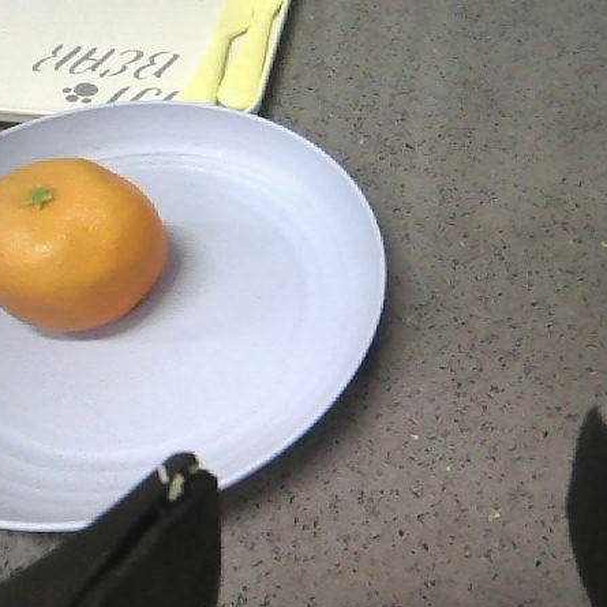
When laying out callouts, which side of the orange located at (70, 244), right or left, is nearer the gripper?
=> right
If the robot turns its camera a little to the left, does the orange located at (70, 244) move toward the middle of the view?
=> yes
